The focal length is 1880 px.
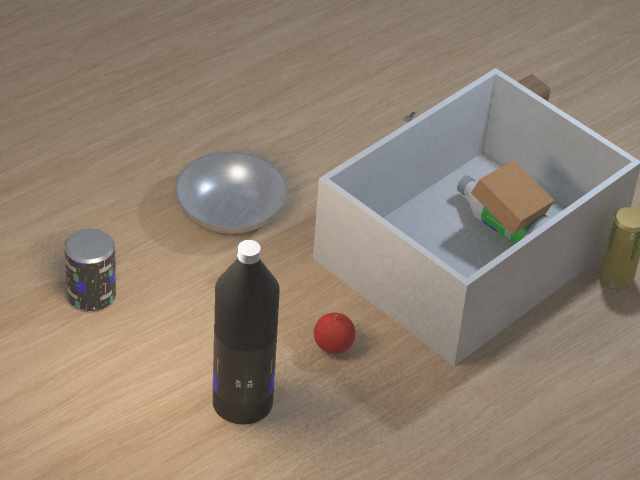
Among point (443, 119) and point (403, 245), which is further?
point (443, 119)

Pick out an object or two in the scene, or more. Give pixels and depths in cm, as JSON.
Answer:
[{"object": "box", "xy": [512, 196], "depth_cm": 289.2}, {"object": "can", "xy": [90, 269], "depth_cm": 275.6}]

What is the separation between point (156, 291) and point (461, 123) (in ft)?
1.865

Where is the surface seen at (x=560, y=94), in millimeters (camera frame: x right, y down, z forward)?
(416, -252, 3253)

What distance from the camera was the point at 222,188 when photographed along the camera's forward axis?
3023 millimetres

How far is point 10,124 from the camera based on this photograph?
311.6 cm

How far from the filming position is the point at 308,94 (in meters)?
3.215

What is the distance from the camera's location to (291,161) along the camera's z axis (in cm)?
309.0

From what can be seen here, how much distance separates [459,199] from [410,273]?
323mm

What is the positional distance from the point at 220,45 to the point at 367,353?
758 millimetres

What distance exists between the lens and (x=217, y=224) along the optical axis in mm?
2967

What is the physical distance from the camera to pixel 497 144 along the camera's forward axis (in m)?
3.095

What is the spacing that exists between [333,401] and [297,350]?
0.363 feet

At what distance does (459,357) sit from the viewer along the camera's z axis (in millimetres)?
2783

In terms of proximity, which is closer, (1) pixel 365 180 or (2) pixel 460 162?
(1) pixel 365 180

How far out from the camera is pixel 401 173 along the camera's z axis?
9.731ft

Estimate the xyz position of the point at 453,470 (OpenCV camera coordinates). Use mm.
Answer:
(188, 324, 2644)

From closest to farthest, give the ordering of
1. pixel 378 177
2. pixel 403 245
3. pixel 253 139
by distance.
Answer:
1. pixel 403 245
2. pixel 378 177
3. pixel 253 139
